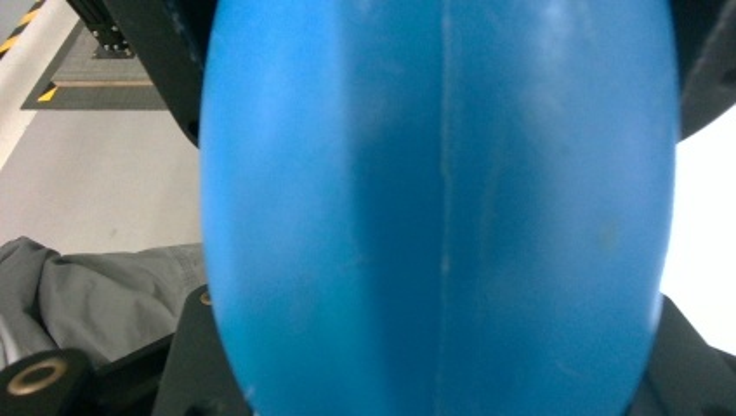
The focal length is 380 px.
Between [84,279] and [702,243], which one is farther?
[84,279]

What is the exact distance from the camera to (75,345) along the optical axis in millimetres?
375

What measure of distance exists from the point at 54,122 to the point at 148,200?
0.594 metres

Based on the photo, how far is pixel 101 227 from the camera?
1.167m

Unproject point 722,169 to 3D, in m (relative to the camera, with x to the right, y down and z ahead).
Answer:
(0.316, -0.034, 0.333)

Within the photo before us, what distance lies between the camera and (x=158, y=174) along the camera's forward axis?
1.239m

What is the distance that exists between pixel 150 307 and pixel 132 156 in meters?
1.088

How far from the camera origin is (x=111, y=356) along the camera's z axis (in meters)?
0.382

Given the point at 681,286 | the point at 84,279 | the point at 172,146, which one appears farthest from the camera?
the point at 172,146

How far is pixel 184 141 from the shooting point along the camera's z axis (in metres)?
1.300

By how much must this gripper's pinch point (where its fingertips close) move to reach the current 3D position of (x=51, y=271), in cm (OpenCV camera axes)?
(-35.3, 6.3, 29.5)

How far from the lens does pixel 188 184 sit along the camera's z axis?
1.207 meters

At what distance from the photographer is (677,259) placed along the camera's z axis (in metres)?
0.299

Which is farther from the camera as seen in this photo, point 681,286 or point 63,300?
point 63,300

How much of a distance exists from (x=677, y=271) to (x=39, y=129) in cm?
186.0

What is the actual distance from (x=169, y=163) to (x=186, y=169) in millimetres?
70

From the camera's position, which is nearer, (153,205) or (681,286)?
(681,286)

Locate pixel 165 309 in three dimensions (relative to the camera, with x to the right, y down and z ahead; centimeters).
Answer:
(-21.8, 11.1, 40.6)

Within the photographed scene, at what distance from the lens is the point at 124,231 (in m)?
1.152

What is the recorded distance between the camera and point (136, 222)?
3.812 ft

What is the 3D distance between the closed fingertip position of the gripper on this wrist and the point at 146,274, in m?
0.408

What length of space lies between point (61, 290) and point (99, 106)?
1.318m

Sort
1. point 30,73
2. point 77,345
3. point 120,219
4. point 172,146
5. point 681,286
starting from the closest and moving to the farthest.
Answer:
point 681,286 → point 77,345 → point 120,219 → point 172,146 → point 30,73

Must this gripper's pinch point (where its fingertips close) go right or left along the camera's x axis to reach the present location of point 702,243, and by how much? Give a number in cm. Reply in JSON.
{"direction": "right", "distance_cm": 26.2}

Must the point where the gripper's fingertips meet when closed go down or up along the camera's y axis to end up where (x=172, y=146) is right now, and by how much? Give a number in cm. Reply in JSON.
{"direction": "up", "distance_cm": 21.6}

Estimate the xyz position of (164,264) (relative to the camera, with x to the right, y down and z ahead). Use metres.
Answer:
(-0.235, 0.066, 0.435)

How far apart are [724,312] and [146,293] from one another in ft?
1.699
